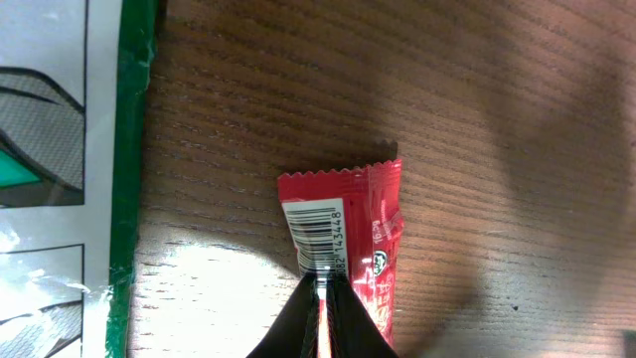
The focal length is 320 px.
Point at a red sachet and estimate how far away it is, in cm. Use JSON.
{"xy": [341, 208], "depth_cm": 8.4}
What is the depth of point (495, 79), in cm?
8.7
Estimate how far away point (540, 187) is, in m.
0.110
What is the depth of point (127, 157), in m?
0.065
